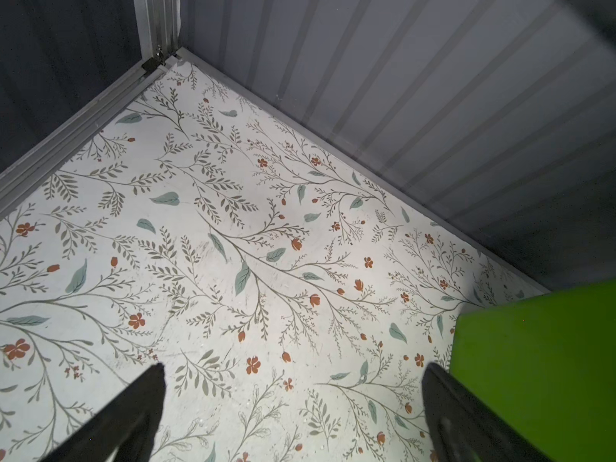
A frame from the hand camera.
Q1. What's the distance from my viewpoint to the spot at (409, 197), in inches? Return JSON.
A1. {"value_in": 20.3}

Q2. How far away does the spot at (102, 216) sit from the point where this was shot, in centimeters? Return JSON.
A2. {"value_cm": 27.2}

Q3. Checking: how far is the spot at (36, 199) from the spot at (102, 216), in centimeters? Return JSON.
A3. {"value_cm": 6.1}

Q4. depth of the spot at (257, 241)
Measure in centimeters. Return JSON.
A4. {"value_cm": 33.7}

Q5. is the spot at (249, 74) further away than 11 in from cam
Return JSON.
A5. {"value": true}

